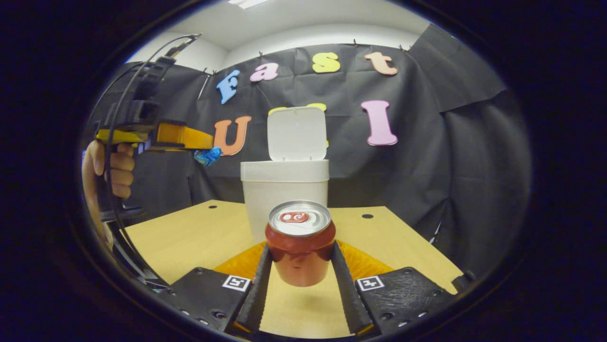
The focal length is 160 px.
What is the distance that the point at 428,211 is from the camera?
2.075 feet

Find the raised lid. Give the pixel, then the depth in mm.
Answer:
(297, 132), 467 mm

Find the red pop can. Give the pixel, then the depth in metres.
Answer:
[300, 244], 0.096 metres

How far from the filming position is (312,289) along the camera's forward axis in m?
0.23

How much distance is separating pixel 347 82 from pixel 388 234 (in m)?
0.94

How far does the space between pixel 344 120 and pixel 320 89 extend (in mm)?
283

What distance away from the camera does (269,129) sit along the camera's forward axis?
0.48 meters

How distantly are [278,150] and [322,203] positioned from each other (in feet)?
0.90

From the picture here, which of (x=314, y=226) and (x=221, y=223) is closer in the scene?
(x=314, y=226)

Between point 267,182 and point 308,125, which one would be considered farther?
point 308,125

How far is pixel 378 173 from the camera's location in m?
0.74

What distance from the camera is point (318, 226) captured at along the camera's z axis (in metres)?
0.10

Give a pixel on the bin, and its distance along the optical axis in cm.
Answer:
(285,194), 30.5 cm

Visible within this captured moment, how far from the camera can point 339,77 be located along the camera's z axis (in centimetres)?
74.8

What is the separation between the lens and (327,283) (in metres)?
0.25

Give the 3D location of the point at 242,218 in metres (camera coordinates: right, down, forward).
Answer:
(-0.298, 0.231, 0.655)

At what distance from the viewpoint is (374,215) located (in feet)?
2.10

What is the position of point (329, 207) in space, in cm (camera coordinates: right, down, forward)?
(14.1, 20.5, 82.9)

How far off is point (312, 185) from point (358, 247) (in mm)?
295

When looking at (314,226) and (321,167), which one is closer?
(314,226)
